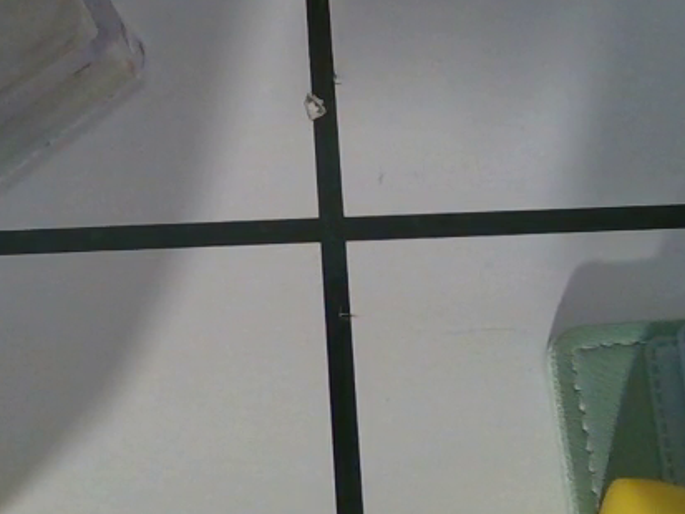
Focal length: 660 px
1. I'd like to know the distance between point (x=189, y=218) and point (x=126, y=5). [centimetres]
3.9 centimetres
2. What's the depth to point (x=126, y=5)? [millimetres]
109 millimetres
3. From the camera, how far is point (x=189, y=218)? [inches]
4.0 inches
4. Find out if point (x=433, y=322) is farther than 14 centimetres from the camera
no
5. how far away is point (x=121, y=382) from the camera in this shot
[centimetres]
9.6 centimetres
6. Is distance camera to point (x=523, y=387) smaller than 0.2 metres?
yes
